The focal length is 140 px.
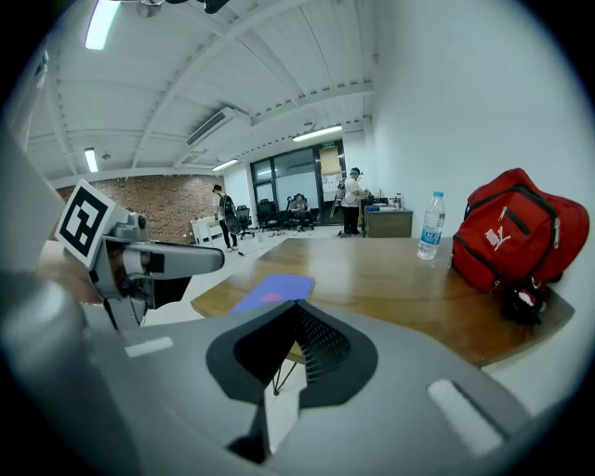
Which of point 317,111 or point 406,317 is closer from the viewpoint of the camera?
point 406,317

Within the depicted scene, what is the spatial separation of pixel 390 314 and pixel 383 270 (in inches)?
6.88

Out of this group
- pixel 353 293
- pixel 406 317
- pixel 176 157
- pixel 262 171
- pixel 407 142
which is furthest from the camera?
pixel 262 171

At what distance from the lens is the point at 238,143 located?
11.085 feet

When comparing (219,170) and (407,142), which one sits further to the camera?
(219,170)

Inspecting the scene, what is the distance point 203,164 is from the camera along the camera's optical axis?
396.6 cm

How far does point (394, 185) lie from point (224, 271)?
2905 millimetres

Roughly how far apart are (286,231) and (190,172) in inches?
153.10

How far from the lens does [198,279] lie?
189.2 centimetres

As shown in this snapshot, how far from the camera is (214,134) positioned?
7.468 feet

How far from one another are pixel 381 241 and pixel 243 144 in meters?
4.44

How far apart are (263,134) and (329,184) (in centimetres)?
229.9

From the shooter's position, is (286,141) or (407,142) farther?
(286,141)

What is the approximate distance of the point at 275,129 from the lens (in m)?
3.07

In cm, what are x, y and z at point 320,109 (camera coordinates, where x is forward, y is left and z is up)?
(236.6, -46.2, 265.6)

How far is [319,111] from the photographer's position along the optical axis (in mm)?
2435

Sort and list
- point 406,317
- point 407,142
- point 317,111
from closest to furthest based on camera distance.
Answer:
1. point 406,317
2. point 407,142
3. point 317,111

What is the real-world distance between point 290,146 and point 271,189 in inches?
60.50

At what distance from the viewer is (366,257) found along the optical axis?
0.46 metres

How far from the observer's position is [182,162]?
3270mm

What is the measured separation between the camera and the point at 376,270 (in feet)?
1.24

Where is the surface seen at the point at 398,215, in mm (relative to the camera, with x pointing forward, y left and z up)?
(1270, -1032, 206)

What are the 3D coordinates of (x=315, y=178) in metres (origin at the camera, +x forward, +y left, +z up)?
(4.028, -0.517, 1.714)
